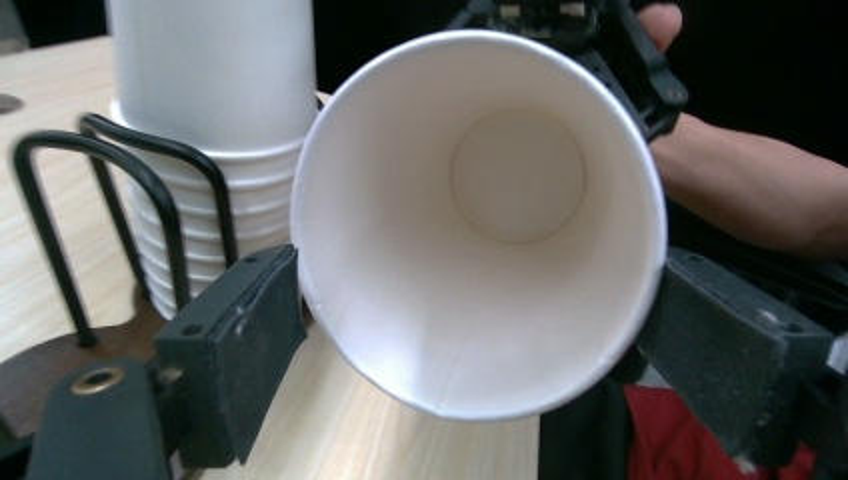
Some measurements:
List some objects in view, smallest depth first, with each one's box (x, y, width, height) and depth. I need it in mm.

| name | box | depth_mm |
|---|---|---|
| black wire cup holder | [12, 114, 226, 234] | 155 |
| red cloth | [624, 386, 190, 94] | 297 |

